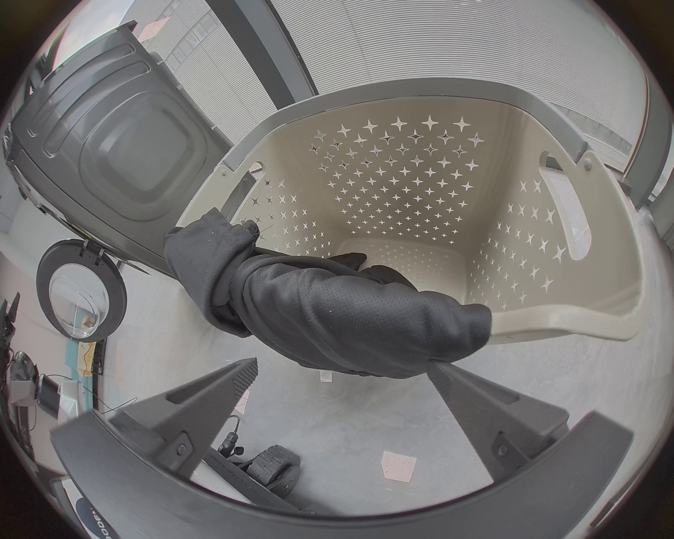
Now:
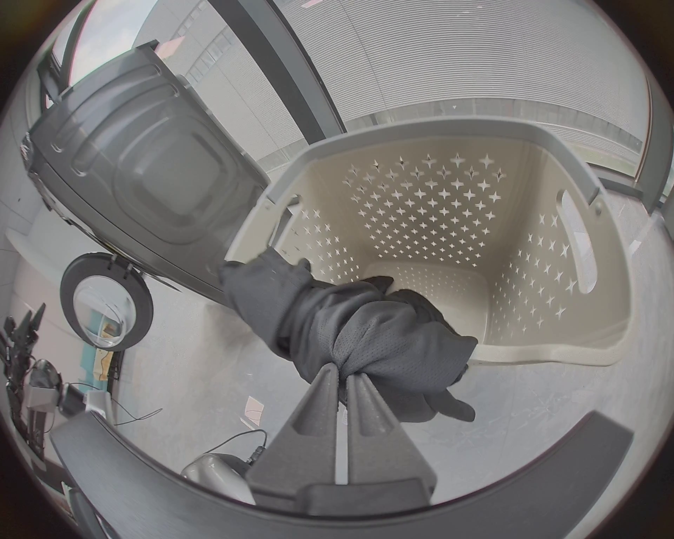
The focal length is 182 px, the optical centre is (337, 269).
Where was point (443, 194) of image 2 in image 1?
[416, 161]
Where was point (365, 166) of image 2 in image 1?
[331, 131]
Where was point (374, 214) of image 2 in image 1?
[343, 185]
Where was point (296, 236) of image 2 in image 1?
[257, 206]
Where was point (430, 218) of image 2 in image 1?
[403, 189]
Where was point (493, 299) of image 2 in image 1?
[470, 277]
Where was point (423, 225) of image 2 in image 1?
[396, 197]
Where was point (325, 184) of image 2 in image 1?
[291, 151]
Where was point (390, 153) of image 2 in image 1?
[357, 116]
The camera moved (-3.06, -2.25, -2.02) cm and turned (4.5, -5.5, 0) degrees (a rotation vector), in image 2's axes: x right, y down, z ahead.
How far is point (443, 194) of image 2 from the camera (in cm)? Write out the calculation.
Match in image 1: (416, 161)
Lens distortion: too large to triangulate
Depth ≈ 25.8 cm
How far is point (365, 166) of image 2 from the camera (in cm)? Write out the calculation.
Match in image 1: (331, 131)
Lens distortion: too large to triangulate
Depth ≈ 27.2 cm
